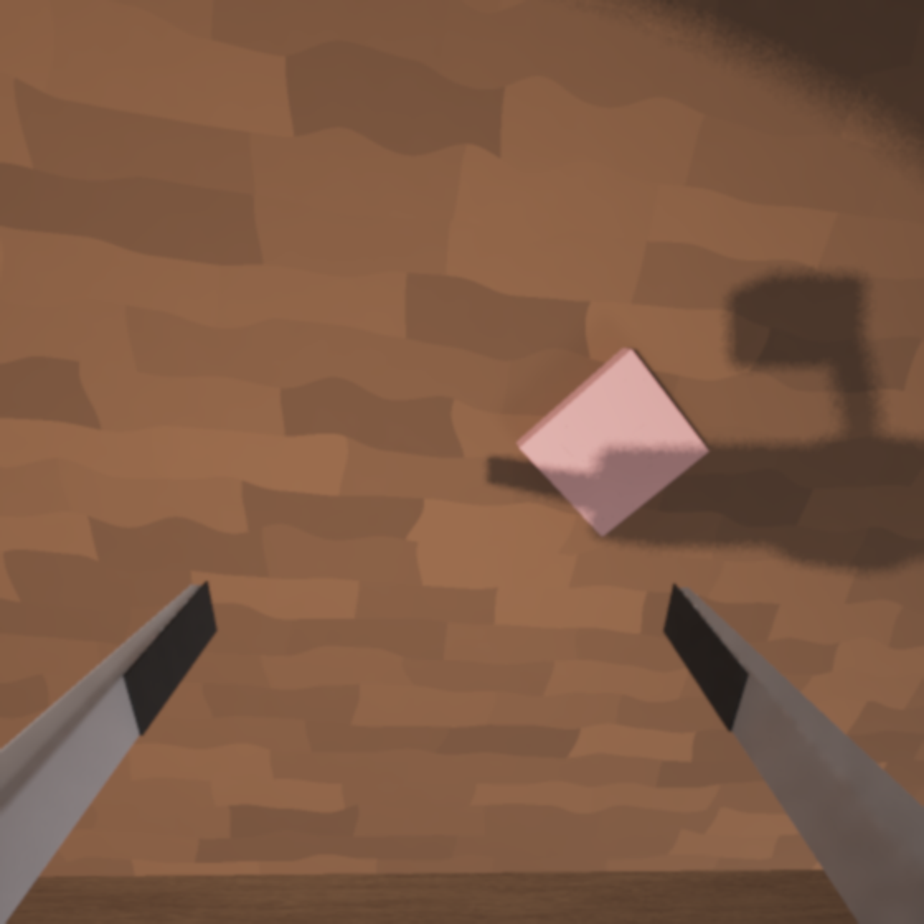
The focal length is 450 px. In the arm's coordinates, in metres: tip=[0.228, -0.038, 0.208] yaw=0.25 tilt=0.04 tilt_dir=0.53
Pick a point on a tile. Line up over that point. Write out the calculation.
Tile: at (612, 443)
Spot straight below the gripper: (436, 449)
Offset right in the picture ≈ 0.088 m
Offset up in the picture ≈ 0.006 m
Picture right, in the arm's axes = (cos(yaw), sin(yaw)) = (cos(0.25), sin(0.25)) = (0.969, 0.247)
Picture up, in the arm's axes = (-sin(yaw), cos(yaw)) = (-0.247, 0.969)
Move = offset right × picture right + offset up × picture up = 0.088 × (0.969, 0.247) + 0.006 × (-0.247, 0.969) = (0.084, 0.028) m
Goal = tip + move = (0.228, -0.038) + (0.084, 0.028) = (0.312, -0.010) m
Distance to move = √(0.084² + 0.028²) = 0.089 m
Lined up already (within 0.02 m)? 0.089 ≥ 0.02, so no
